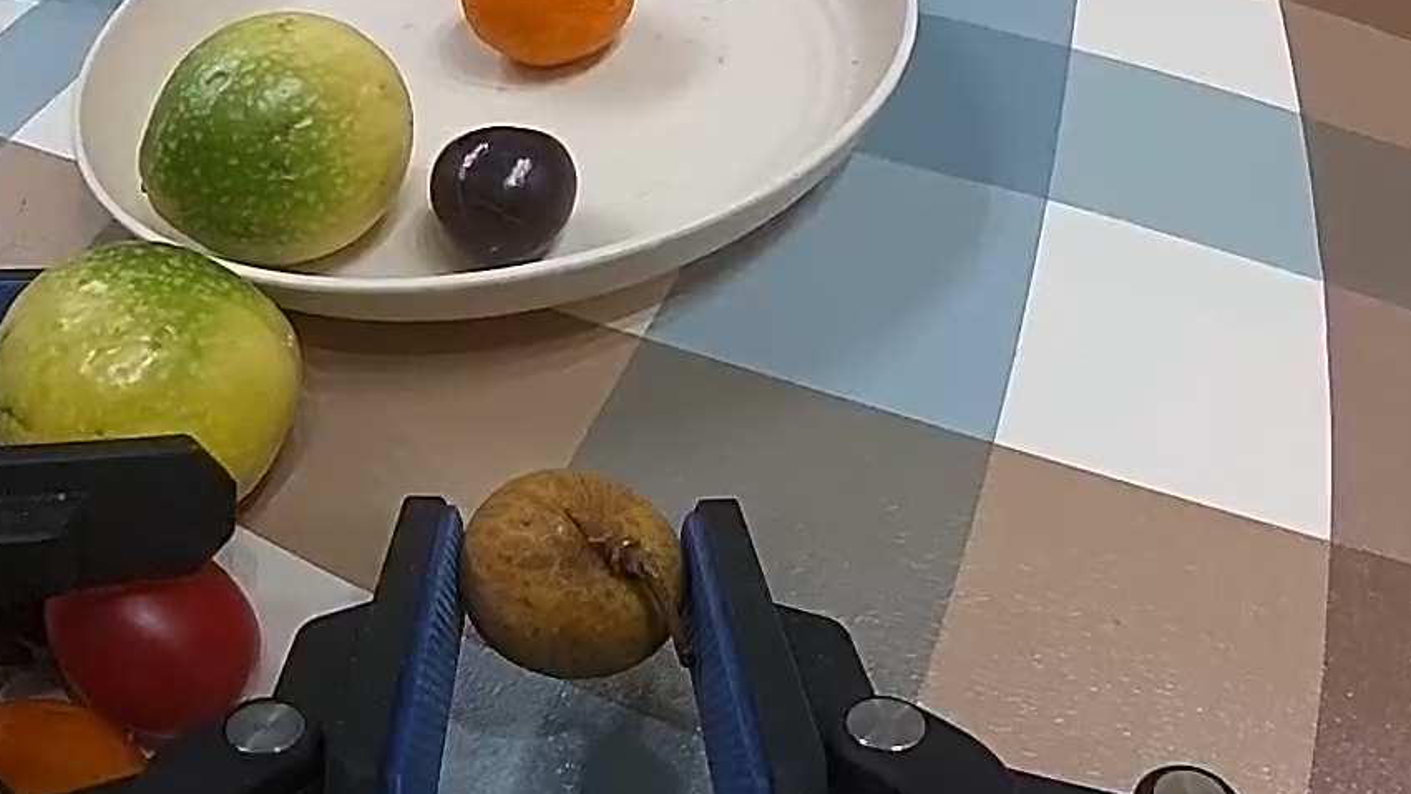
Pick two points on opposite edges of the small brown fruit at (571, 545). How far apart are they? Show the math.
Real span ≈ 2.4 cm
Edges: (571, 472), (571, 678)
Span in the image = 678 − 472 = 206 px
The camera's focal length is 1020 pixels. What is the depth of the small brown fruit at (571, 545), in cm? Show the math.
Depth = focal length × real span / span in the image = 1020 × 2.4 / 206 = 11.9 cm
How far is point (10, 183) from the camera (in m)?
0.245
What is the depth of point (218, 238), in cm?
17.8
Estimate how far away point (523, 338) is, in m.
0.187
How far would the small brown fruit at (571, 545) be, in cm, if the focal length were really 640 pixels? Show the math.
Depth = focal length × real span / span in the image = 640 × 2.4 / 206 = 7.5 cm
